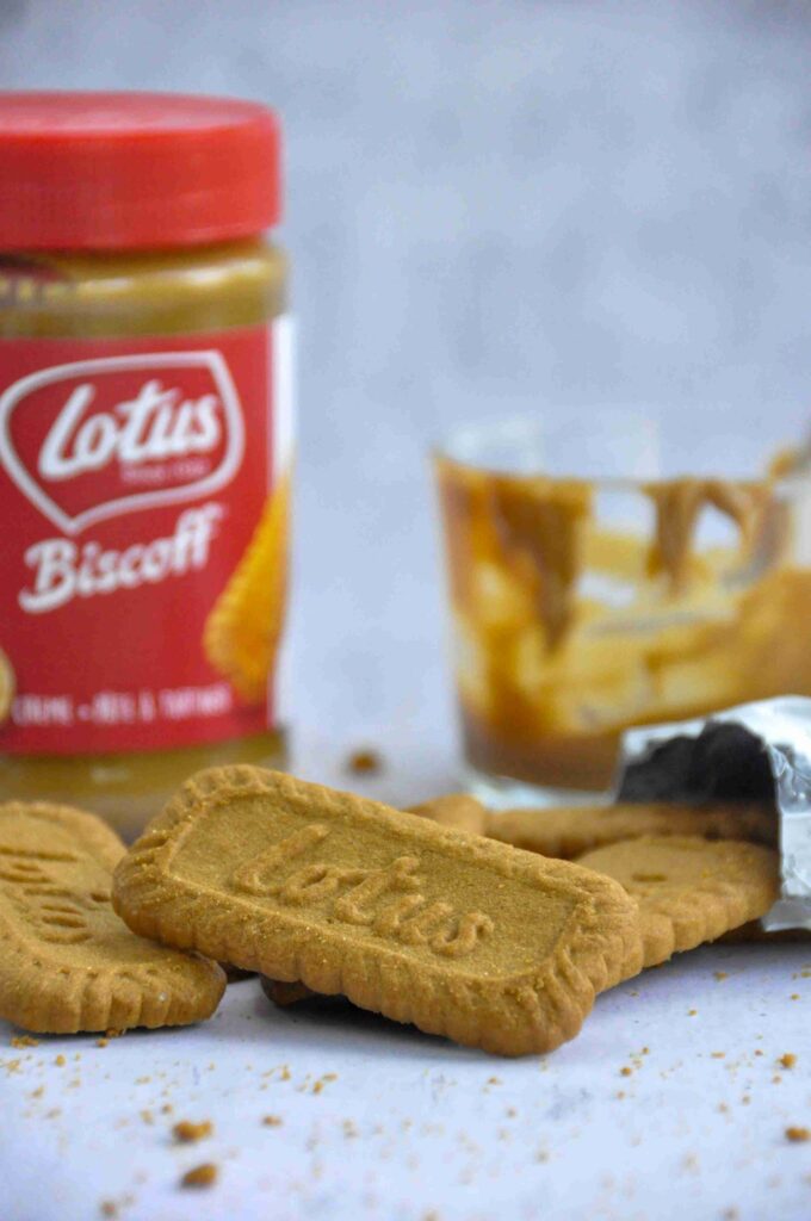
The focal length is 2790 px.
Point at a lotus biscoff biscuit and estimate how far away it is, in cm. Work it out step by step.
Location: (382, 910)
Opposite edges: (136, 844), (635, 972)
Size in pixels = √((635 − 136)² + (972 − 844)²) = 515 px
Actual size ≈ 5.9 cm
Distance = focal length × actual size / size in pixels = 2790 × 5.9 / 515 = 32.0 cm
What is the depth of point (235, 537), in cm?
39.3
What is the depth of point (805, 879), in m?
0.34
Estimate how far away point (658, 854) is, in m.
0.35
